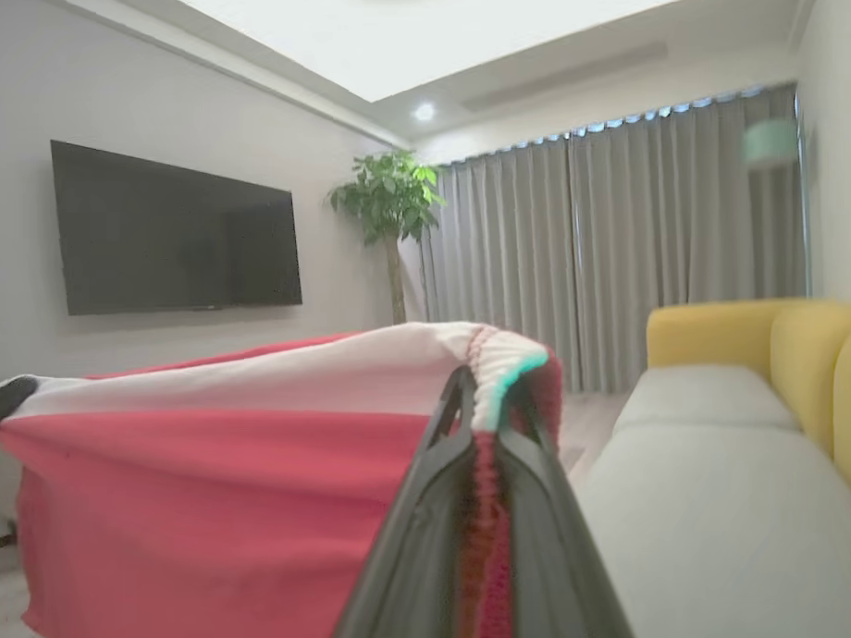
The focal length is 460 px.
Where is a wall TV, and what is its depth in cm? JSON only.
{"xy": [177, 240], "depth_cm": 222.2}
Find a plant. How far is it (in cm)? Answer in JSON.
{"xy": [388, 204], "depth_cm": 326.4}
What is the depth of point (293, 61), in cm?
281.3
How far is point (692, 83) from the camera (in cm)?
319.6
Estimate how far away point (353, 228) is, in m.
3.468
